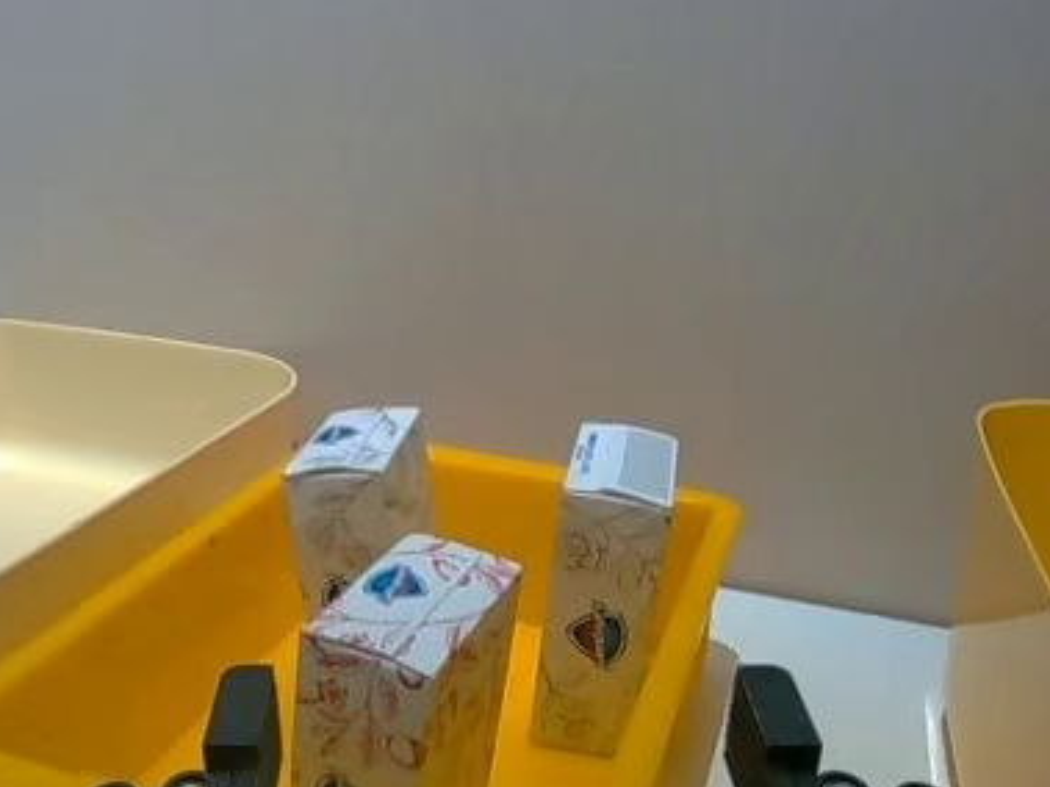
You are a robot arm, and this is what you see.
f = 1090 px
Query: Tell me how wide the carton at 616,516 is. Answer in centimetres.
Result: A grasp on the carton at 616,516 requires a jaw opening of about 3.2 cm.
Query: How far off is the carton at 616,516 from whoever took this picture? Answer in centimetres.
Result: Looking through the camera, the carton at 616,516 is about 33.8 cm away.
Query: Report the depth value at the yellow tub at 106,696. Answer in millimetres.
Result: Measured from the camera, the yellow tub at 106,696 is 336 mm away.
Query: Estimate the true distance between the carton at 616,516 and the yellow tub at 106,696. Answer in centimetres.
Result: Measured point to point, the carton at 616,516 and the yellow tub at 106,696 are 16.7 cm apart.
